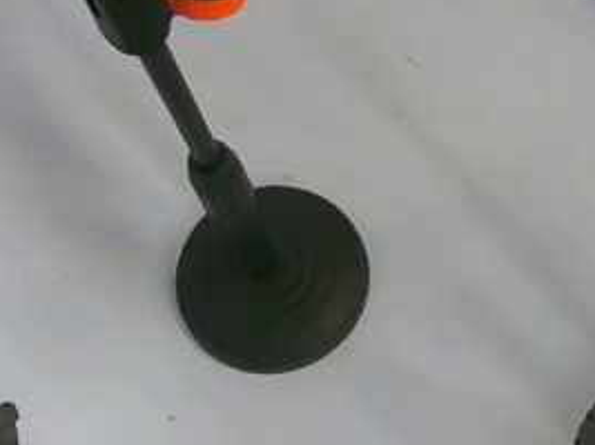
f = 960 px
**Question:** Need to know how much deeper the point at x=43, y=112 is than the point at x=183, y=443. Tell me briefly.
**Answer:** My estimate is 0.105 metres.

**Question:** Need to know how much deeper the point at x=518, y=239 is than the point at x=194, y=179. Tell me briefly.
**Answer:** My estimate is 0.115 metres.

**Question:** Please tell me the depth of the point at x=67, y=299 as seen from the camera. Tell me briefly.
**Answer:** Its depth is about 0.567 metres.

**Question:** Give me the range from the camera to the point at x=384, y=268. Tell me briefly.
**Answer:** 0.541 metres from the camera.

